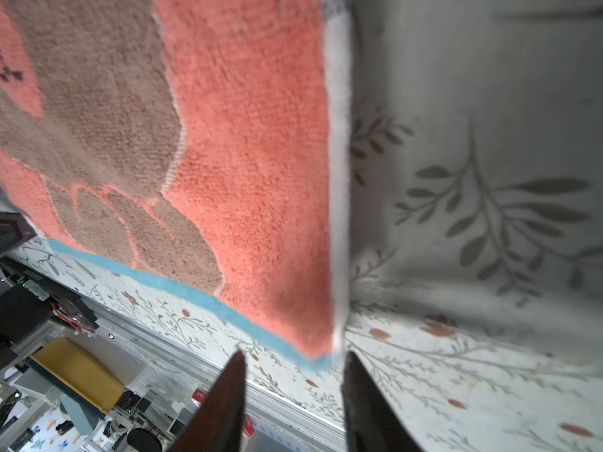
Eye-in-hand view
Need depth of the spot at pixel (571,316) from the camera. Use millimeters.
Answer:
71 millimeters
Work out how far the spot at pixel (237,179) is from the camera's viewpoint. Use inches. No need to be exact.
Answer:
3 inches
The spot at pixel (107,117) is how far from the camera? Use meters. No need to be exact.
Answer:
0.08 meters
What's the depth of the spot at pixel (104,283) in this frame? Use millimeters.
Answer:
236 millimeters
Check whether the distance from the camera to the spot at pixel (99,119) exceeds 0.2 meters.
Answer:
no
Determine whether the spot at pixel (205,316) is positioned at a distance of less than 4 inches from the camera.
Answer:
no
